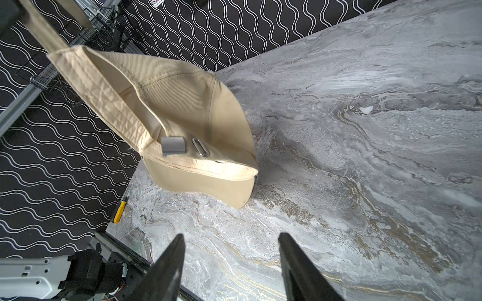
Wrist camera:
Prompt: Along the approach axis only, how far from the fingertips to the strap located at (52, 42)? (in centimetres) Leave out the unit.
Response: 9

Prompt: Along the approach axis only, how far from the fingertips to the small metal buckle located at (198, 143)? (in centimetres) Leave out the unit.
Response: 12

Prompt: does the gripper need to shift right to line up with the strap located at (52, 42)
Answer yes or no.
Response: no

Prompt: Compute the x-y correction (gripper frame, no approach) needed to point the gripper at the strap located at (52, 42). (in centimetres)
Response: left by 15; up by 10

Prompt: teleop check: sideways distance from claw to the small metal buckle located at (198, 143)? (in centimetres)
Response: left by 4

